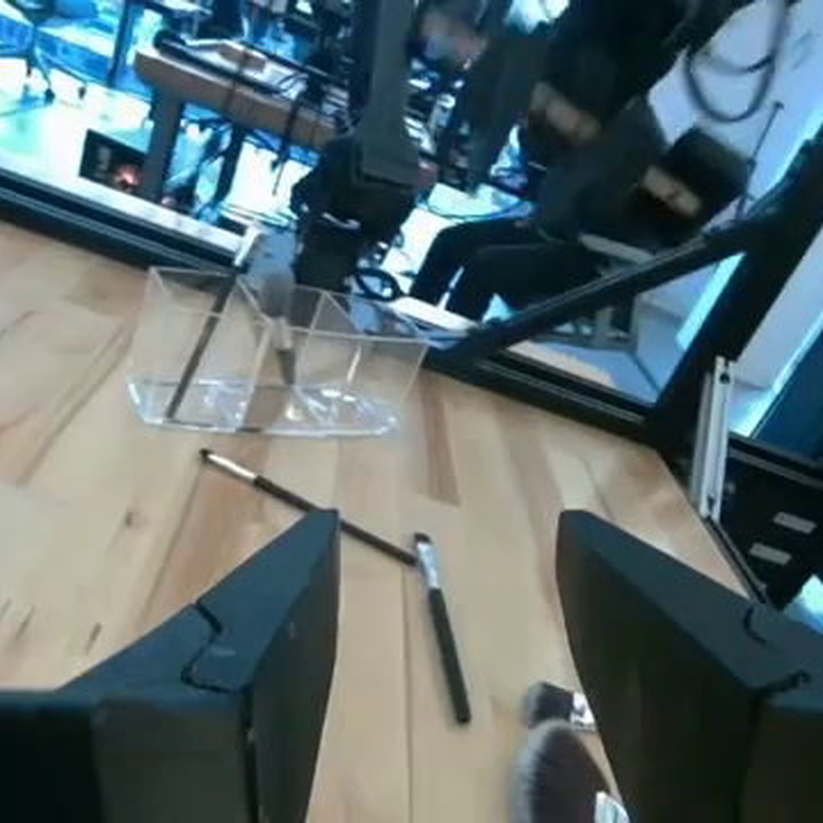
<question>Before approaching the brush at x=561, y=787, how far must I move horizontally and vertically to be lined up? Reply in plain English.</question>
<answer>Lining the jaws up with the brush at x=561, y=787 requires a translation of 6.6 centimeters right and 20.8 centimeters down.</answer>
<question>Need depth of the brush at x=561, y=787 from the camera. Reply in plain English.</question>
<answer>The brush at x=561, y=787 is at a depth of 32.5 centimeters.</answer>
